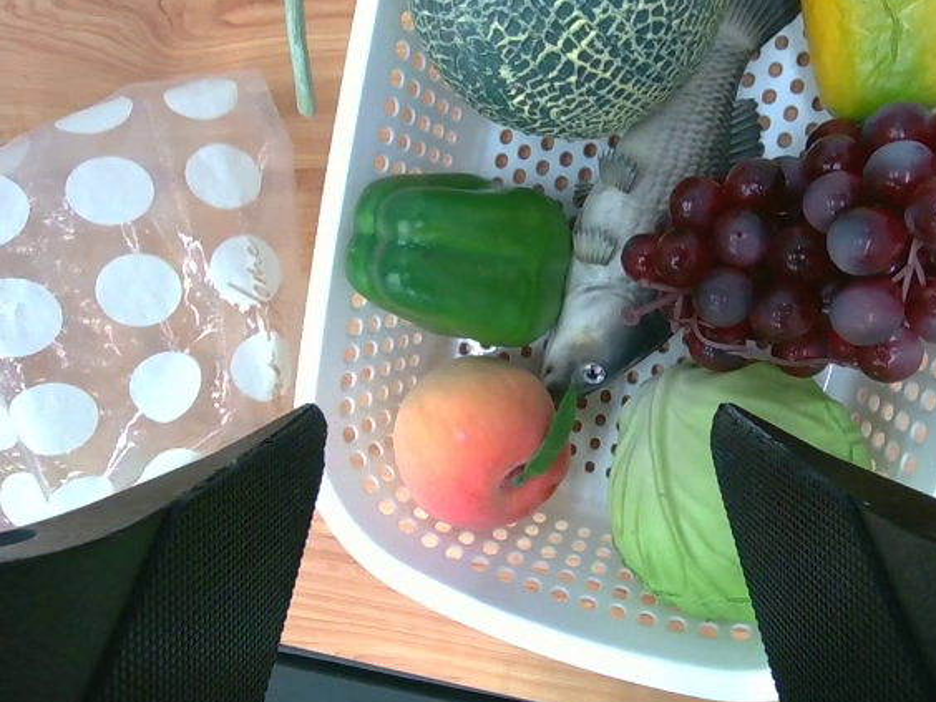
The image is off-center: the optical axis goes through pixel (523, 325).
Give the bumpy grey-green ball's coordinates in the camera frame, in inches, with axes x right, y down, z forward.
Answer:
(0.5, -3.6, 7.8)
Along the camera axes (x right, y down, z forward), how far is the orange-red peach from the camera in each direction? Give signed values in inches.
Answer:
(-0.8, 1.4, 9.9)
